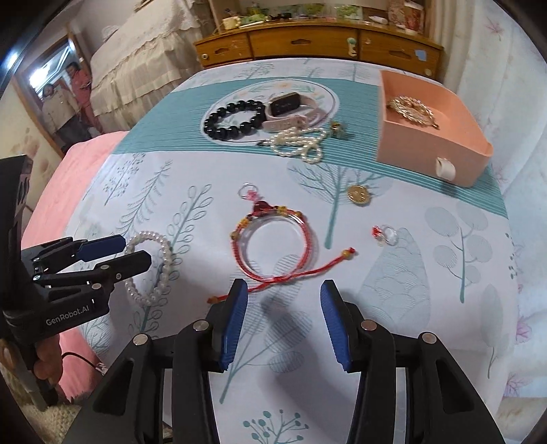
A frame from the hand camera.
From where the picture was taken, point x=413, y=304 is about 0.121 m away.
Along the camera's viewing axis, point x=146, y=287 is 0.159 m out.
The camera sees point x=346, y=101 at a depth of 0.241 m.
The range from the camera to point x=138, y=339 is 0.063 m.
